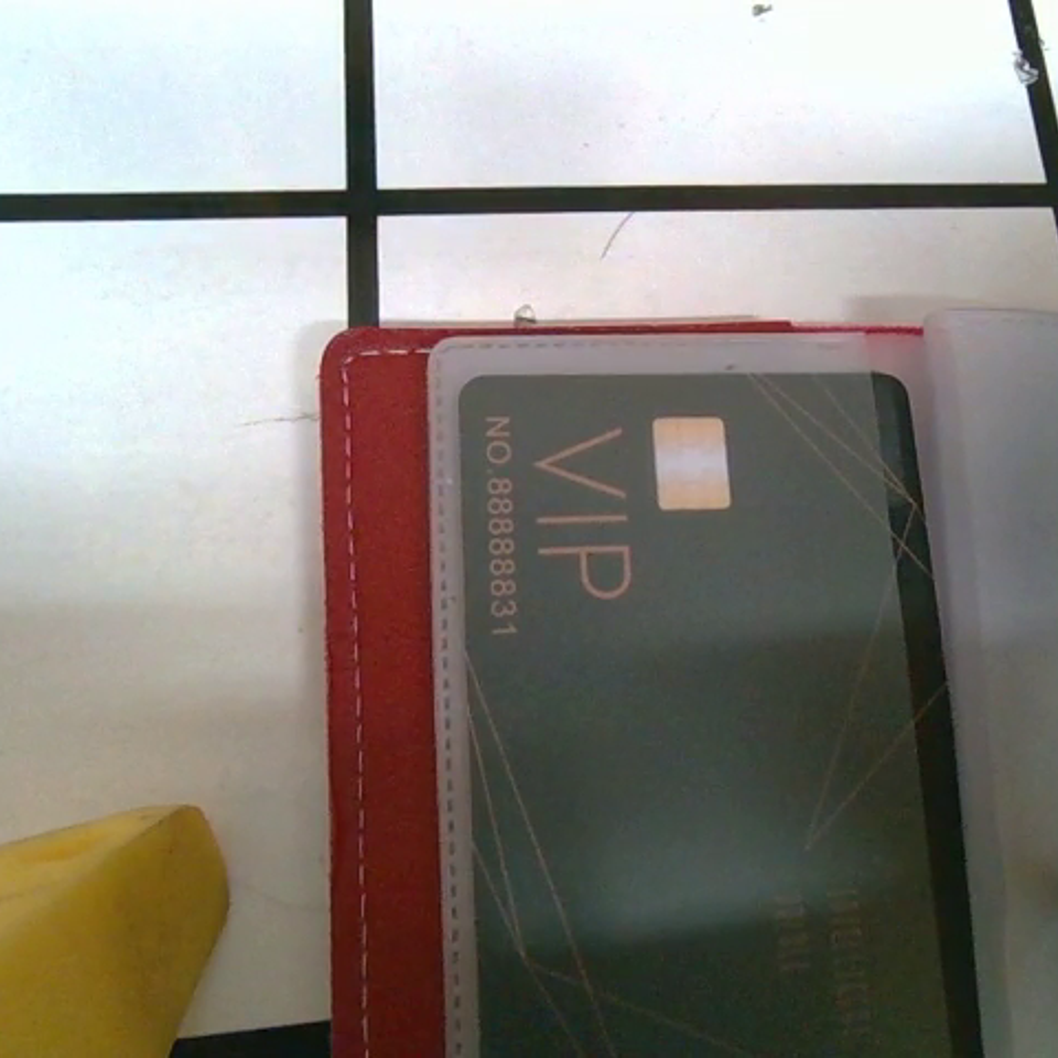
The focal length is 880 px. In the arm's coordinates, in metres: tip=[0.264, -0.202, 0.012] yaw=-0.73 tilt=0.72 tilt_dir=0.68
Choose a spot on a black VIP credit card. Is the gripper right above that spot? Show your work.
Black VIP credit card: at (697, 730)
Where the gripper would land: (641, 851)
Offset right in the image ~ 0.006 m
Offset up in the image ~ 0.013 m
Image right, in the arm's axes = (cos(yaw), sin(yaw)) = (cos(-0.73), sin(-0.73)) = (0.745, -0.667)
Image up, in the arm's axes = (-sin(yaw), cos(yaw)) = (0.667, 0.745)
Move = offset right * image right + offset up * image up = 0.006 * (0.745, -0.667) + 0.013 * (0.667, 0.745) = (0.013, 0.006) m
New position = tip + move = (0.264, -0.202) + (0.013, 0.006) = (0.277, -0.196) m
Length of the move = sqrt(0.013**2 + 0.006**2) = 0.014 m
Lined up (within 0.02 m)? 0.014 < 0.02, so yes
